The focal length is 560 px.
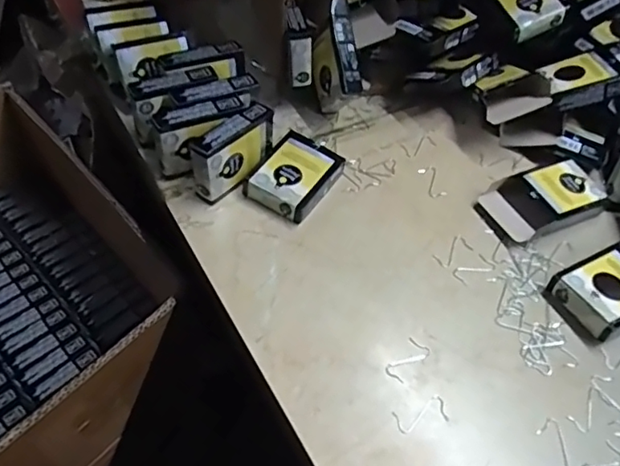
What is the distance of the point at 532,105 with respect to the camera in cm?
48.8

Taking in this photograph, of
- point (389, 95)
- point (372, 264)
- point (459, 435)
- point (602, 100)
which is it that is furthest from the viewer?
point (389, 95)

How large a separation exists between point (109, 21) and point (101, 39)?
2.3 cm

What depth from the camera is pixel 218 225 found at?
44.5 cm

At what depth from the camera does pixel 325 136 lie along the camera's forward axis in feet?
1.693

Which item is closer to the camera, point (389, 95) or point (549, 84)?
point (549, 84)

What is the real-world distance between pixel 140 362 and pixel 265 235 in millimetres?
148

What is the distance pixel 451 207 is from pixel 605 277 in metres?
0.128

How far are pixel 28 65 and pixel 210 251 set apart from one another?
616mm

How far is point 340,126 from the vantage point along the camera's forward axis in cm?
52.8

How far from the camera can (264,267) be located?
420mm

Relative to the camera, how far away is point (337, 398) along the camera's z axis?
0.363 m

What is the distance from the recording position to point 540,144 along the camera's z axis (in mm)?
518

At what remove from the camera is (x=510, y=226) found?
0.458 metres

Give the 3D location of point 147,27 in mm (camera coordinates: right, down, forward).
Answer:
(-147, -185, 506)

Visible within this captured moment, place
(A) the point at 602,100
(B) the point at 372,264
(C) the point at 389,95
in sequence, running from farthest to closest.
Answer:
1. (C) the point at 389,95
2. (A) the point at 602,100
3. (B) the point at 372,264

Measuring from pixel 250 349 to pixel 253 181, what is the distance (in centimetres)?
13.7

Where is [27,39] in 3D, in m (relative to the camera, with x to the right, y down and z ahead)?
(-0.432, -0.295, 0.856)

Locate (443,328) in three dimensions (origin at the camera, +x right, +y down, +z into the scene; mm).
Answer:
(96, 68, 403)

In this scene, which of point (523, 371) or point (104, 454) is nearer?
point (523, 371)

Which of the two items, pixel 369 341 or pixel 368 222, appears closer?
pixel 369 341

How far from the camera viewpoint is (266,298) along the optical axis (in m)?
0.404

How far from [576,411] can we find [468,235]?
15.2cm
